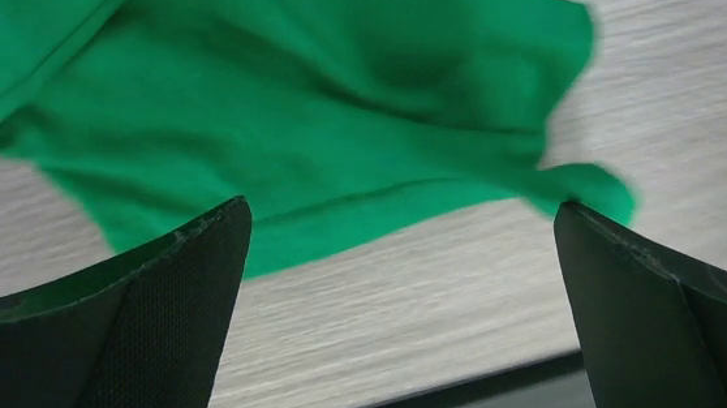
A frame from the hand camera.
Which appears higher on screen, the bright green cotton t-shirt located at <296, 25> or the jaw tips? the bright green cotton t-shirt located at <296, 25>
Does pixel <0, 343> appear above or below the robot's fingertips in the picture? below
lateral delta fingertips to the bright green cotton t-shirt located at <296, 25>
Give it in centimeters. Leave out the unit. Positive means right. -2.8
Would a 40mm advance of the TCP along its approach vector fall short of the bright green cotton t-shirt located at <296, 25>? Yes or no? no
